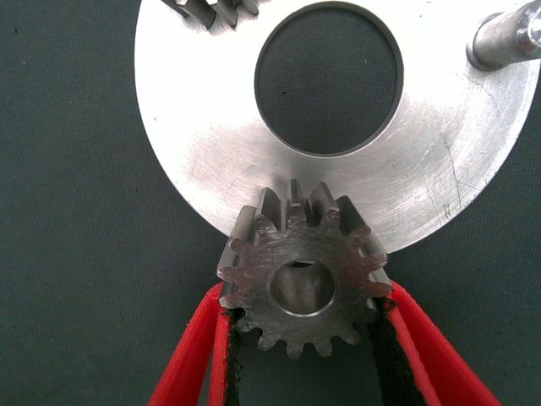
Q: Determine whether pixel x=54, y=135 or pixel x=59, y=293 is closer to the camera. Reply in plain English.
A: Weighing pixel x=54, y=135 against pixel x=59, y=293 for camera distance, the nearer is pixel x=54, y=135.
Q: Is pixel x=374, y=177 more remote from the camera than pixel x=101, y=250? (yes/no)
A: no
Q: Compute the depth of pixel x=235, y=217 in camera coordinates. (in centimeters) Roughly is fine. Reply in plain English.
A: The scene depth at pixel x=235, y=217 is 13 cm.
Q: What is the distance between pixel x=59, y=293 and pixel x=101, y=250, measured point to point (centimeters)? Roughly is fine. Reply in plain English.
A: The distance of pixel x=59, y=293 from pixel x=101, y=250 is about 3 cm.
